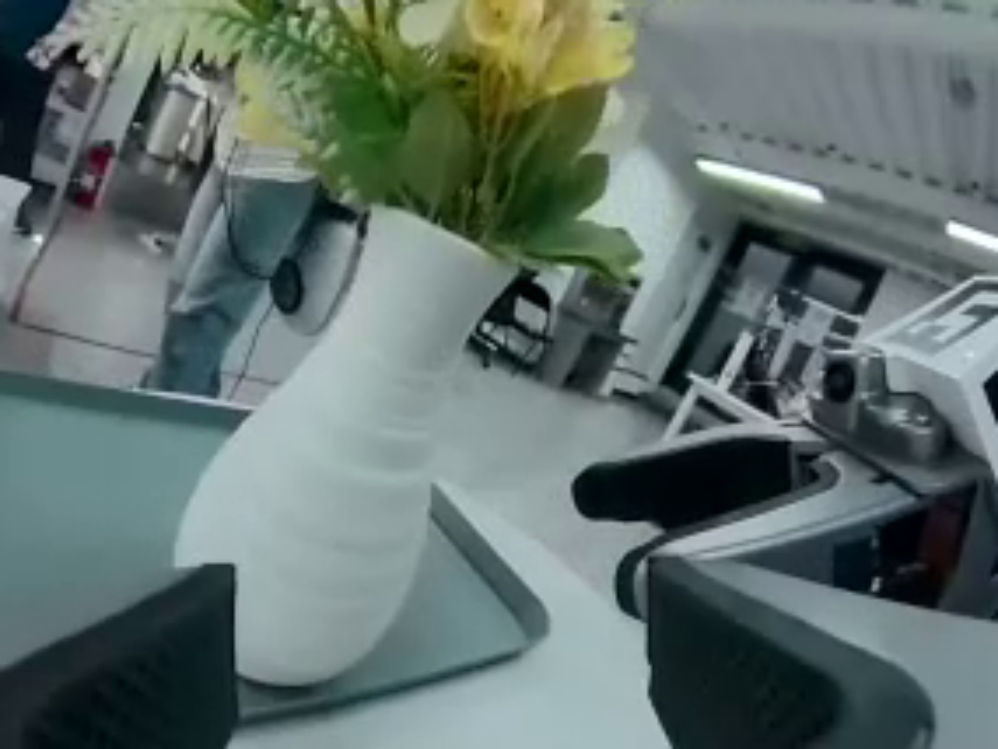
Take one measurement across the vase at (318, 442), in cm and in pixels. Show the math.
Actual size: about 7.1 cm
Opposite edges: (254, 414), (427, 491)
Size in the image = sqrt((427 - 254)^2 + (491 - 414)^2) = 189 px
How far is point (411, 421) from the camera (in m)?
0.187
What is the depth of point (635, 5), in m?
3.058
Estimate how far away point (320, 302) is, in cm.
143.9
